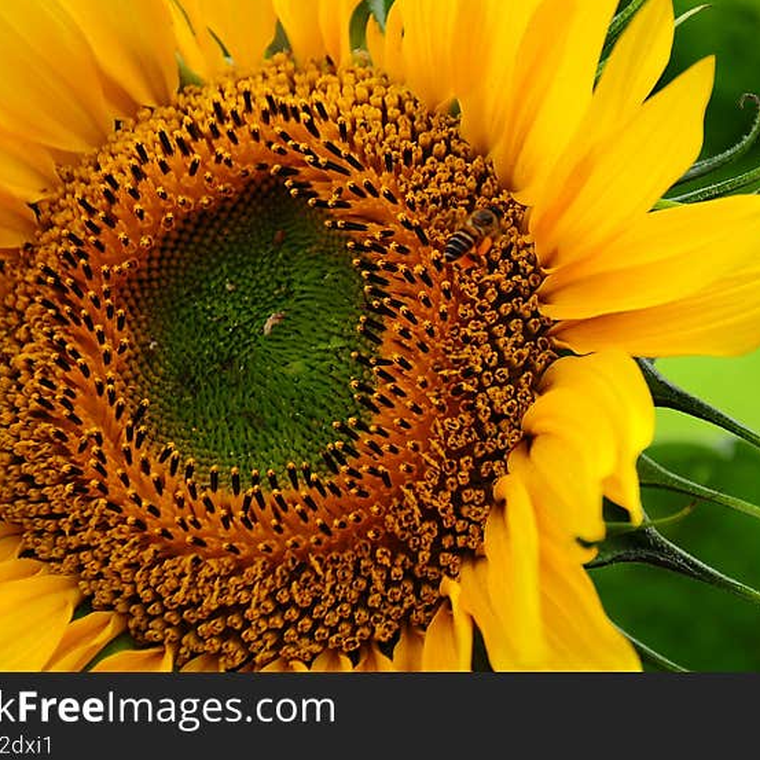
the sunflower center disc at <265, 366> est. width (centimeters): 11.5
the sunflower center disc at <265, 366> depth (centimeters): 47.7
